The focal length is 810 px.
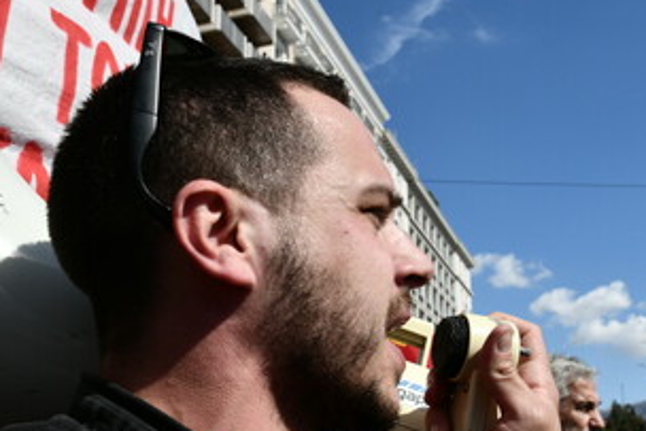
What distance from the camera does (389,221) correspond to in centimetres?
122

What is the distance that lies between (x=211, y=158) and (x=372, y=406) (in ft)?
1.28

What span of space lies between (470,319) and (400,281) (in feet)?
0.42

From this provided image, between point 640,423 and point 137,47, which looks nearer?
point 137,47

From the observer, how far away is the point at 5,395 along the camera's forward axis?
1.11 meters

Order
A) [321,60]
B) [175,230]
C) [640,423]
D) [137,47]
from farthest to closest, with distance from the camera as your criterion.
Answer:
[640,423], [321,60], [137,47], [175,230]

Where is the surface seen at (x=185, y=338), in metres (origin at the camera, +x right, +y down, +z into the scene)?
(-0.17, 0.16, 1.02)

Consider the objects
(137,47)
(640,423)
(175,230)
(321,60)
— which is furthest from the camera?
(640,423)

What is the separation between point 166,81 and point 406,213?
61.0 metres

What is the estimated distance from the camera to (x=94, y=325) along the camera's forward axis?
3.78 feet

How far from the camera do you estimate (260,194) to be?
1.07 metres

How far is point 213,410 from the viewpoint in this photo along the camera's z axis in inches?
39.1

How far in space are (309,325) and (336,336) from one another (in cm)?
4

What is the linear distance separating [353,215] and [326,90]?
8.9 inches

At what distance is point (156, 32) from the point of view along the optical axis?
3.67 feet

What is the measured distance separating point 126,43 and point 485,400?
1391mm

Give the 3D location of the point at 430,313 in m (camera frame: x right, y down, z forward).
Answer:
(8.68, 7.90, 64.67)

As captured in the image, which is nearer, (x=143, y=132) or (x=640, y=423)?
(x=143, y=132)

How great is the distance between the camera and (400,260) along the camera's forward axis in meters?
1.15

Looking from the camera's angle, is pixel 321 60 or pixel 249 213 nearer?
pixel 249 213

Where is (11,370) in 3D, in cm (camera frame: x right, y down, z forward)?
(-42, 21, 111)

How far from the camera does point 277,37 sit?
38.7 meters

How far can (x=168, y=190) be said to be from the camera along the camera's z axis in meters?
1.04
